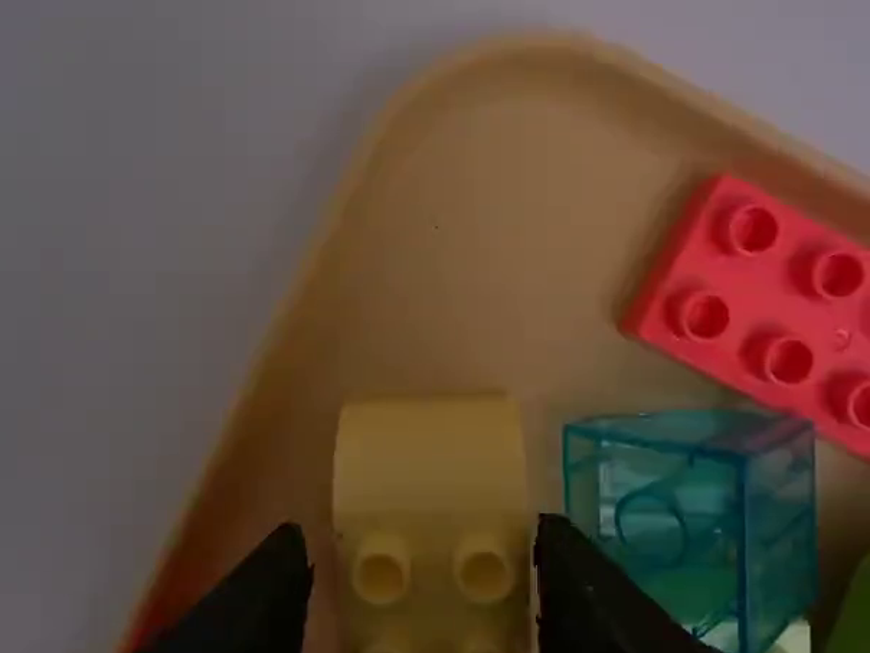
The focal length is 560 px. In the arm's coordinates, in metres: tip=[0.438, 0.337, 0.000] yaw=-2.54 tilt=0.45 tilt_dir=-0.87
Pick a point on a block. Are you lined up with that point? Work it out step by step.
Block: at (432, 519)
Where the gripper would land: (424, 549)
Offset right in the picture ~ 0.002 m
Offset up in the picture ~ 0.011 m
Picture right, in the arm's axes = (cos(yaw), sin(yaw)) = (cos(-2.54), sin(-2.54)) = (-0.824, -0.566)
Picture up, in the arm's axes = (-sin(yaw), cos(yaw)) = (0.566, -0.824)
Move = offset right * picture right + offset up * picture up = 0.002 * (-0.824, -0.566) + 0.011 * (0.566, -0.824) = (0.005, -0.010) m
New position = tip + move = (0.438, 0.337) + (0.005, -0.010) = (0.443, 0.327) m
Distance to move = sqrt(0.005**2 + (-0.010)**2) = 0.011 m
Lined up (within 0.02 m)? 0.011 < 0.02, so yes
